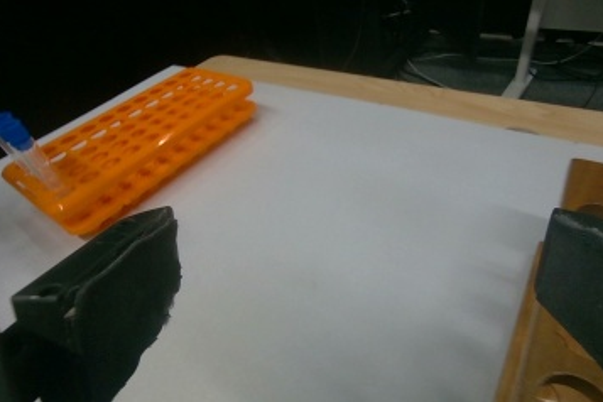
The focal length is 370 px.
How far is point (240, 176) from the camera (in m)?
0.37
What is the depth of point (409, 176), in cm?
33.4
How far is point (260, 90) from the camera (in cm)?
50.7
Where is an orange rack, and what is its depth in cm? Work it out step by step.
Location: (117, 156)
Edges: (37, 207), (251, 87)
Size in pixels = √((251 - 37)² + (207 - 87)²) = 245 px
True size ≈ 23.6 cm
Depth = focal length · true size / size in pixels = 370 · 23.6 / 245 = 35.6 cm
